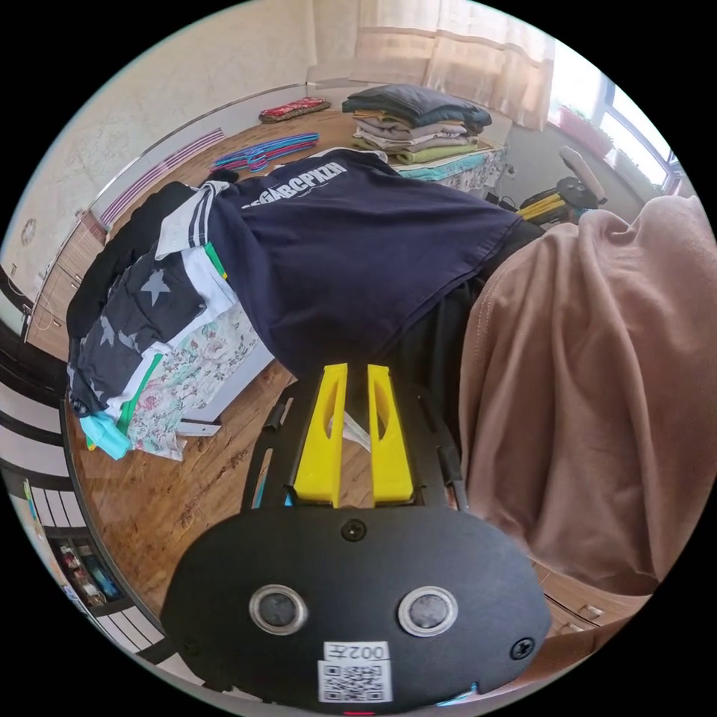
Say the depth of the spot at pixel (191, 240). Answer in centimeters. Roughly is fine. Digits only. 28
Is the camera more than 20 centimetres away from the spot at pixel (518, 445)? no
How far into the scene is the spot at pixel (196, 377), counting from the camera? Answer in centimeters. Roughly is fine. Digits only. 49
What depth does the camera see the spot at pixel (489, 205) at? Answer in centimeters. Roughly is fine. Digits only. 27
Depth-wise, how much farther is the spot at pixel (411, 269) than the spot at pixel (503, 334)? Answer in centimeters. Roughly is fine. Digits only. 9
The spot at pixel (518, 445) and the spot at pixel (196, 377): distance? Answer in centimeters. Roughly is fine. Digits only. 68
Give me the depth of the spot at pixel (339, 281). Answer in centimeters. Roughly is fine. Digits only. 24
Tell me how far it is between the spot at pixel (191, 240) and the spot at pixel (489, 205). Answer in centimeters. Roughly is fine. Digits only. 55
